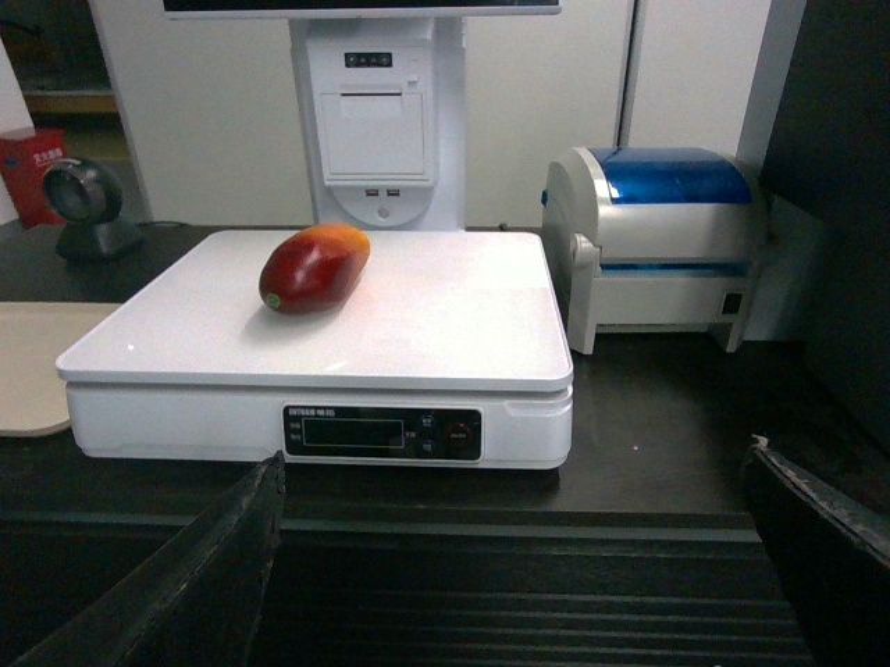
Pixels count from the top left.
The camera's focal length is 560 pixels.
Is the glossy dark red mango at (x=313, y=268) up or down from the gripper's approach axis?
down
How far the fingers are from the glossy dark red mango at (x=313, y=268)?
roughly 13.2in
